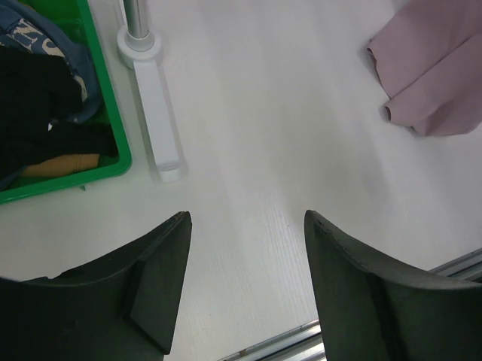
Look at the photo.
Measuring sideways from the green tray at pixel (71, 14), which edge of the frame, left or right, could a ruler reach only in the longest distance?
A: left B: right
B
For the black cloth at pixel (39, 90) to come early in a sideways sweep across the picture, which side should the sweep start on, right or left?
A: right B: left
B
